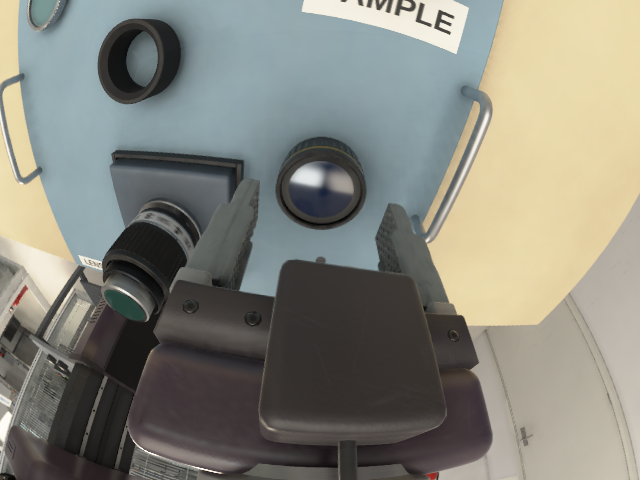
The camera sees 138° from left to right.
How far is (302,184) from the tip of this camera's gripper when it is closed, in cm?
2.3

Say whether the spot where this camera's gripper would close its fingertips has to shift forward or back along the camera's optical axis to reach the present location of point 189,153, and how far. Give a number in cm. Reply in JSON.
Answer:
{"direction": "forward", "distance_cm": 2.0}

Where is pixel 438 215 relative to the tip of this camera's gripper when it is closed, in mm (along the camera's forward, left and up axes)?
(8, -78, -1)

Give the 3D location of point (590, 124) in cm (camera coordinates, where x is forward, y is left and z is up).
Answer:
(14.3, -26.1, 11.1)

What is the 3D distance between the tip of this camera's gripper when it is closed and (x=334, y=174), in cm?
2.5

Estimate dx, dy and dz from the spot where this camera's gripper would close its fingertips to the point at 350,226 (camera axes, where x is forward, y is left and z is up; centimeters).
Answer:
(6.1, -2.4, -0.6)

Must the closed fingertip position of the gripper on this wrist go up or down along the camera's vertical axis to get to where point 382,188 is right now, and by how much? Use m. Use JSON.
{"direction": "up", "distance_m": 0.021}

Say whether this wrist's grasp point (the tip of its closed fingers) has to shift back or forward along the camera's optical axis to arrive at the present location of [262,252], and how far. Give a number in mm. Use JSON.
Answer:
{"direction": "forward", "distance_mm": 83}

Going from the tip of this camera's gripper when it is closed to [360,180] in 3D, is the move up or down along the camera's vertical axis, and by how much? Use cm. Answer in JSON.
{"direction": "up", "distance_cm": 1.9}

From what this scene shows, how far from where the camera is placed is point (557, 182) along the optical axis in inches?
7.41

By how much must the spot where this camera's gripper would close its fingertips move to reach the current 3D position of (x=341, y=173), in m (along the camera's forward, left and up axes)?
(0.004, -0.012, 0.024)

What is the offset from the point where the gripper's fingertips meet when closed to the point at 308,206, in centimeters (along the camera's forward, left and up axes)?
(2.0, 0.9, 0.5)

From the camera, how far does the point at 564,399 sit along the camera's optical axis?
92.0 centimetres

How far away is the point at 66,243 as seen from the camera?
0.800 ft

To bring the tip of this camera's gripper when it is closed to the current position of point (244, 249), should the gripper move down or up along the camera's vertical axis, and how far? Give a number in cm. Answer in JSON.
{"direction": "down", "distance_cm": 2.2}

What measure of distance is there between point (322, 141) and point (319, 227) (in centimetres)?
5.8

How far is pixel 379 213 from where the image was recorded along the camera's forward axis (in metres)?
0.21

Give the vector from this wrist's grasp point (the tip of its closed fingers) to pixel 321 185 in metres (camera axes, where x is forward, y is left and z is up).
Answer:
(0.009, 0.000, 0.017)

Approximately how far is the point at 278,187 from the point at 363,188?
0.175ft

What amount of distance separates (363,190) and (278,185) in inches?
2.10
